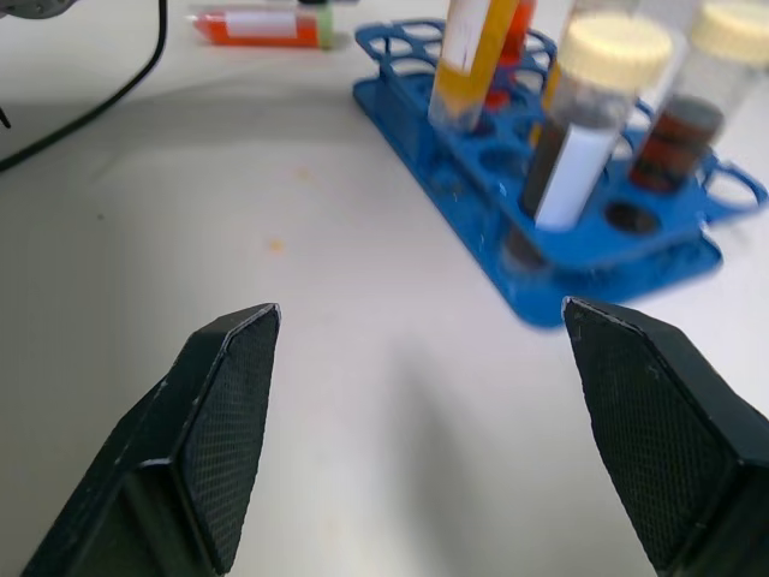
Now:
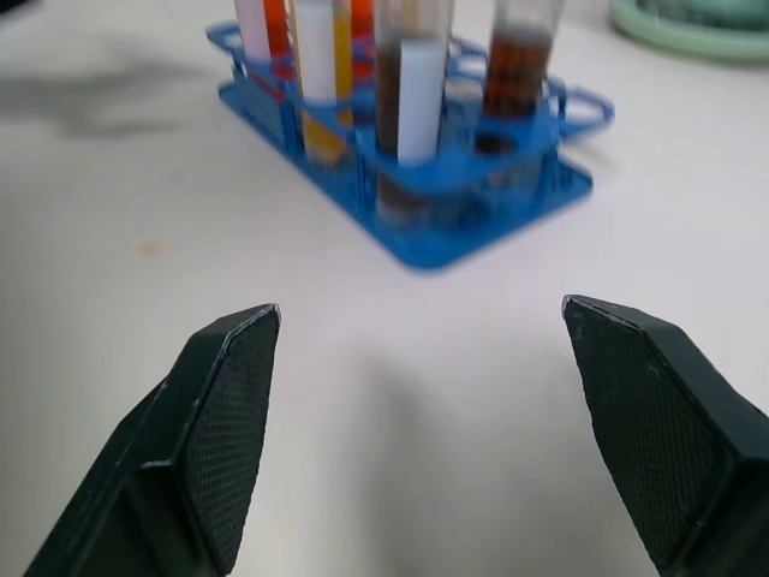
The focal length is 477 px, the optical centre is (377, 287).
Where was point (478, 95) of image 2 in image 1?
[627, 160]
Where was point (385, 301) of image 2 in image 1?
[495, 352]
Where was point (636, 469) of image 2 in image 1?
on the gripper
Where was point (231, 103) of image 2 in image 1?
[364, 104]
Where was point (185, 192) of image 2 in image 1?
[317, 197]
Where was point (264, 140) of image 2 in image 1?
[394, 150]
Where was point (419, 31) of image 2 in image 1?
[594, 116]
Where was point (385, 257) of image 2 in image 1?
[500, 304]
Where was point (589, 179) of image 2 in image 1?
[719, 255]
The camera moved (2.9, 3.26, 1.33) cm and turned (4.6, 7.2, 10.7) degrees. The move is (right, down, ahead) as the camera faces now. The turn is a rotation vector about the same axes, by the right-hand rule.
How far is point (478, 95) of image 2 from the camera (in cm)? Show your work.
Match in image 1: (627, 160)
Lens distortion: small
Corrected for the turn = (627, 160) rotated by (-4.6, -7.2, -10.7) degrees = (529, 170)
Parallax in y = 170 − 95 = 75 px
Pixels from centre = 170 − 287 = -117 px
Depth = (focal length × move down − pixels from centre × move ahead) / parallax = (477 × 3.26 − (-117) × 1.33) / 75 = (1555.02 − (-155.61)) / 75 = 1710.63 / 75 = 22.8 cm
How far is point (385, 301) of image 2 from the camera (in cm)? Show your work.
Match in image 1: (495, 352)
Lens distortion: small
Corrected for the turn = (495, 352) rotated by (-4.6, -7.2, -10.7) degrees = (448, 372)
Parallax in y = 372 − 301 = 71 px
Pixels from centre = 372 − 287 = 85 px
Depth = (focal length × move down − pixels from centre × move ahead) / parallax = (477 × 3.26 − 85 × 1.33) / 71 = (1555.02 − 113.05) / 71 = 1441.97 / 71 = 20.3 cm
